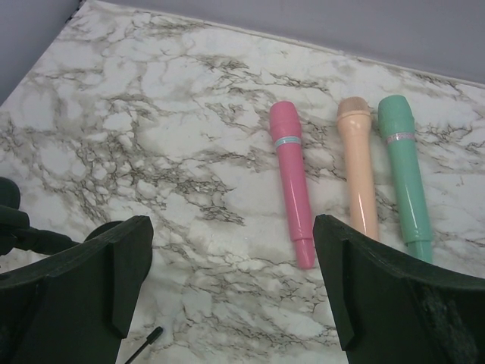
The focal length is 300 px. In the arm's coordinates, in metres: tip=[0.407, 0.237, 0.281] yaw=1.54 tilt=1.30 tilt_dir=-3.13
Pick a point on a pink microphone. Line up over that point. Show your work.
Pink microphone: pixel (285, 128)
Going straight down, the gripper lands at: (271, 280)
Offset right in the picture ≈ 0.032 m
Offset up in the picture ≈ 0.197 m
Picture right, in the arm's axes = (cos(yaw), sin(yaw)) = (cos(1.54), sin(1.54)) = (0.031, 1.000)
Picture up, in the arm's axes = (-sin(yaw), cos(yaw)) = (-1.000, 0.031)
Move = offset right · picture right + offset up · picture up = 0.032 · (0.031, 1.000) + 0.197 · (-1.000, 0.031) = (-0.196, 0.038) m
Target = tip + move = (0.407, 0.237) + (-0.196, 0.038) = (0.211, 0.275) m
Distance to move = √((-0.196)² + 0.038²) = 0.200 m
Lined up before the move (within 0.02 m)? 0.200 ≥ 0.02, so no
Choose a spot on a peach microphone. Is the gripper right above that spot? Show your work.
Peach microphone: pixel (354, 121)
Going straight down, the gripper lands at: (271, 280)
Offset right in the picture ≈ 0.125 m
Offset up in the picture ≈ 0.197 m
Picture right, in the arm's axes = (cos(yaw), sin(yaw)) = (cos(1.54), sin(1.54)) = (0.031, 1.000)
Picture up, in the arm's axes = (-sin(yaw), cos(yaw)) = (-1.000, 0.031)
Move = offset right · picture right + offset up · picture up = 0.125 · (0.031, 1.000) + 0.197 · (-1.000, 0.031) = (-0.193, 0.131) m
Target = tip + move = (0.407, 0.237) + (-0.193, 0.131) = (0.214, 0.368) m
Distance to move = √((-0.193)² + 0.131²) = 0.233 m
Lined up (within 0.02 m)? 0.233 ≥ 0.02, so no
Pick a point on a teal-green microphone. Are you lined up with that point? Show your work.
Teal-green microphone: pixel (396, 120)
Going straight down, the gripper lands at: (271, 280)
Offset right in the picture ≈ 0.180 m
Offset up in the picture ≈ 0.194 m
Picture right, in the arm's axes = (cos(yaw), sin(yaw)) = (cos(1.54), sin(1.54)) = (0.031, 1.000)
Picture up, in the arm's axes = (-sin(yaw), cos(yaw)) = (-1.000, 0.031)
Move = offset right · picture right + offset up · picture up = 0.180 · (0.031, 1.000) + 0.194 · (-1.000, 0.031) = (-0.188, 0.186) m
Target = tip + move = (0.407, 0.237) + (-0.188, 0.186) = (0.219, 0.423) m
Distance to move = √((-0.188)² + 0.186²) = 0.264 m
Lined up (within 0.02 m)? 0.264 ≥ 0.02, so no
